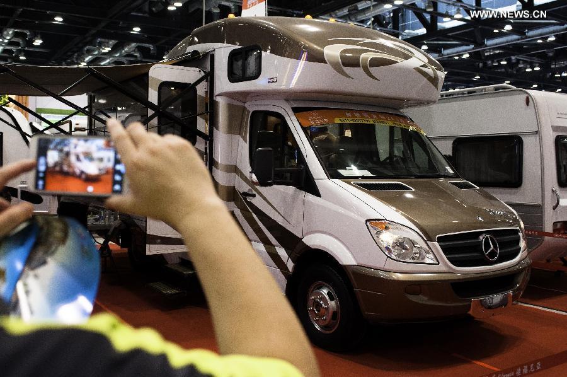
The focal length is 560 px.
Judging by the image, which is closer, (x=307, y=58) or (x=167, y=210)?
(x=167, y=210)

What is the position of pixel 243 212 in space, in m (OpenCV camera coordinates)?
(-0.40, 0.24, 5.67)

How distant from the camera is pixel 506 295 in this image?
4727 millimetres

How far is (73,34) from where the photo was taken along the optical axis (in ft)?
49.7

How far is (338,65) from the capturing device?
200 inches

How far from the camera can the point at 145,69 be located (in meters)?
6.50

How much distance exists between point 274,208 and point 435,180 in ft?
5.11

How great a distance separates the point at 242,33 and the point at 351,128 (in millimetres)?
1478

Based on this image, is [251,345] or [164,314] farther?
[164,314]

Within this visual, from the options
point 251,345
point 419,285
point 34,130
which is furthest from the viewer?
point 34,130

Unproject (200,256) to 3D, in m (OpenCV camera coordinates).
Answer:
(-0.11, 0.09, 0.75)

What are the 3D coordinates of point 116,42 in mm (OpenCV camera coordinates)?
(-5003, -4378, 16891)

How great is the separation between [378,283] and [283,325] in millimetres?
3687

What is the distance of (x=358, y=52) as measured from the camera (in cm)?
523

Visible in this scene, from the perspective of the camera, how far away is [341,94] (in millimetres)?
5254

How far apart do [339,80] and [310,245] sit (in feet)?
4.97

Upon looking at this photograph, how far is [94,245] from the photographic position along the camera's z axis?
2.84 ft

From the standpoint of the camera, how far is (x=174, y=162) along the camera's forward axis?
76 centimetres

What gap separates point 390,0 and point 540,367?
30.4ft

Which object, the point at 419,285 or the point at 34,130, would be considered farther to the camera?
the point at 34,130

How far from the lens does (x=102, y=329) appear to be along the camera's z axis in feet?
2.15

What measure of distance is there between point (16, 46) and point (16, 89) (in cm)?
927

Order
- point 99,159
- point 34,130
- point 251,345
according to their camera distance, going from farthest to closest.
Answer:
1. point 34,130
2. point 99,159
3. point 251,345
